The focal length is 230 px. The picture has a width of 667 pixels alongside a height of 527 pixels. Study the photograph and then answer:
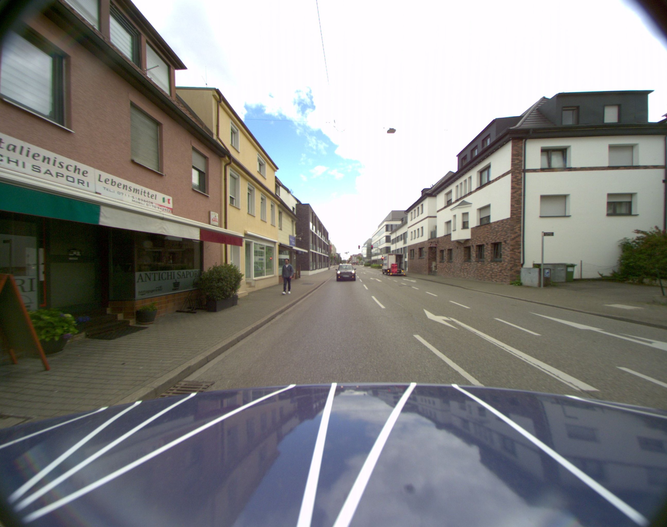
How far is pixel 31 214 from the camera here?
276cm

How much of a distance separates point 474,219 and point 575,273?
22.8 feet

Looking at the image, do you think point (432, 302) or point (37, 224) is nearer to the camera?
point (37, 224)

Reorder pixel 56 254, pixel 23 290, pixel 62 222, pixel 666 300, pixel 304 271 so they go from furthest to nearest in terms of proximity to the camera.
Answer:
1. pixel 304 271
2. pixel 666 300
3. pixel 56 254
4. pixel 23 290
5. pixel 62 222

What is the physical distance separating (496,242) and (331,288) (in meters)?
11.8

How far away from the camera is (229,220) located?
382 inches

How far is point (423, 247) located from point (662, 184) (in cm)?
1900

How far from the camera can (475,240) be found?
18527 mm

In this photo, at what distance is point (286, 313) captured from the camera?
326 inches

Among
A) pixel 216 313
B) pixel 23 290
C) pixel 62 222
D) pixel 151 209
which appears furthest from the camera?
pixel 216 313

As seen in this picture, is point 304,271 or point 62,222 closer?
point 62,222

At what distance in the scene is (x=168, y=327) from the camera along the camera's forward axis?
594cm

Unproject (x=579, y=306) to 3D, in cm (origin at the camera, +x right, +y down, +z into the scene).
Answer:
(858, 140, 822)

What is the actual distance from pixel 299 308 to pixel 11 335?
22.2ft

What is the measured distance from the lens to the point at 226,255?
9.39 metres

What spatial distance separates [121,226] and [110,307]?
2822 mm

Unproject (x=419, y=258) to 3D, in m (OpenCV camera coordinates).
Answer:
(11.68, -1.03, 32.28)

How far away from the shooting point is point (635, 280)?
12956 millimetres

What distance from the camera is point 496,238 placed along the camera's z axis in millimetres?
15900

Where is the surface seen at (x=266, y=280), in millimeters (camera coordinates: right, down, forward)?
(-4054, 887, 14012)

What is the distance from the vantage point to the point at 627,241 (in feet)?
45.2

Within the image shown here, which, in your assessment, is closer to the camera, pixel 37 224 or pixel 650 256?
pixel 37 224

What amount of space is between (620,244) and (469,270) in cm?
816
